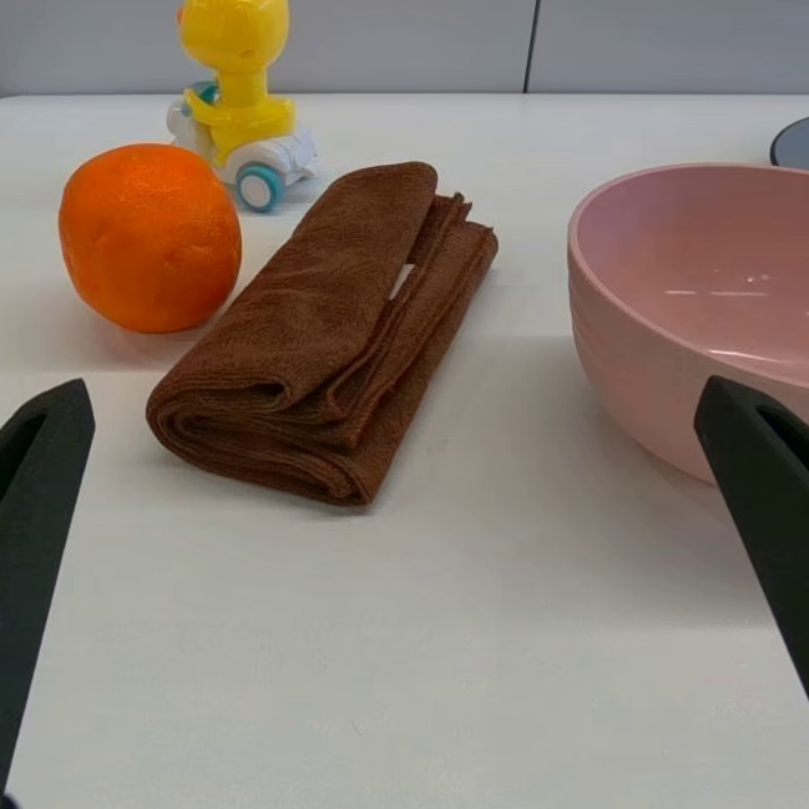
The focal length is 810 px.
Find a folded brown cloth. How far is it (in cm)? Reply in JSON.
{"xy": [327, 333], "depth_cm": 29.6}
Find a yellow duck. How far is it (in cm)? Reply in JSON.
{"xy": [241, 85], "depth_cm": 41.6}
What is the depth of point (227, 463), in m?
0.285
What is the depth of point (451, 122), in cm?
54.3
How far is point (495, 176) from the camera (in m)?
0.477
